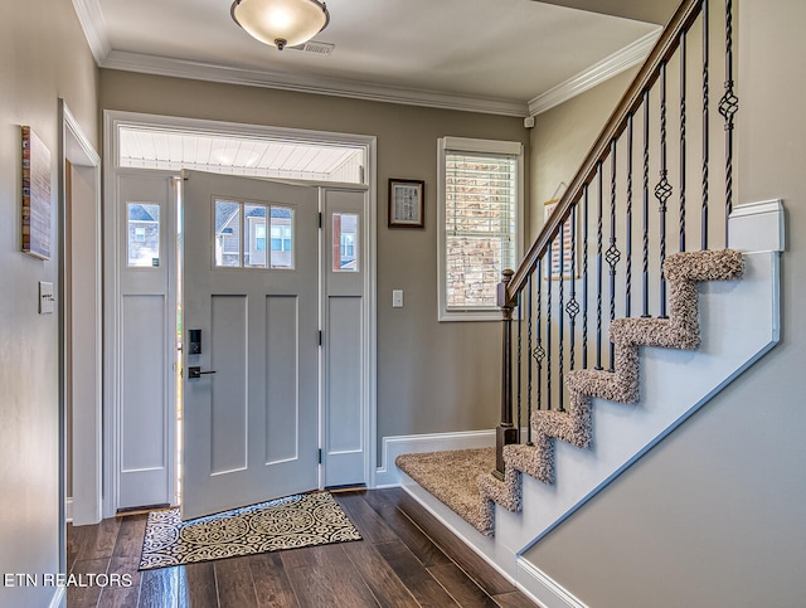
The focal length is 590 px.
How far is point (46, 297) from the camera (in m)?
2.08
